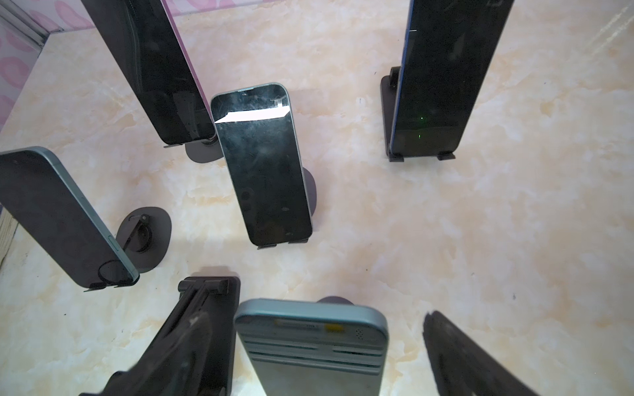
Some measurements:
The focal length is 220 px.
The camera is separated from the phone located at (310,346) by 105 mm.
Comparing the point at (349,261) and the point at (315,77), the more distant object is the point at (315,77).
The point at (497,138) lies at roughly 265 mm from the camera.
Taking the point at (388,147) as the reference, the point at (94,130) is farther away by 103 mm.
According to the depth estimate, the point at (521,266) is 222 mm from the camera.
